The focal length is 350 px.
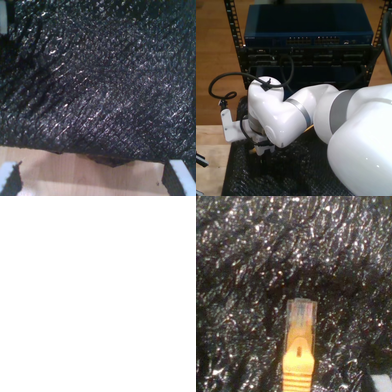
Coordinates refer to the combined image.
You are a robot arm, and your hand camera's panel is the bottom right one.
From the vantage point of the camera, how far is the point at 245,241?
126mm

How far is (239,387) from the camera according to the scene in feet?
0.470

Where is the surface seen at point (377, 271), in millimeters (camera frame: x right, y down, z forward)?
(31, -8, 135)

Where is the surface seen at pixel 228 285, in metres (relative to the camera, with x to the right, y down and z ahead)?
(-0.024, -0.003, 0.129)

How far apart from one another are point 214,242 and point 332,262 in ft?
0.142

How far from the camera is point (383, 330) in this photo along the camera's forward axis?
0.142 meters

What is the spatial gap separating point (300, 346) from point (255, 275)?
30 mm

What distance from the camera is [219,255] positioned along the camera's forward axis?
12.6 cm

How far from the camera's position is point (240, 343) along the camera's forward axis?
0.138m

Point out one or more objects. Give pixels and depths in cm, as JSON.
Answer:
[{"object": "black mat", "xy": [208, 245], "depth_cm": 12.5}]

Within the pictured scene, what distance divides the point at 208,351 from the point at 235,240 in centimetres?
4.5

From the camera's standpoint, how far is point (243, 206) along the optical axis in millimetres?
122

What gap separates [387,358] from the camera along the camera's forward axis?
0.477ft

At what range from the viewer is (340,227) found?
129 millimetres
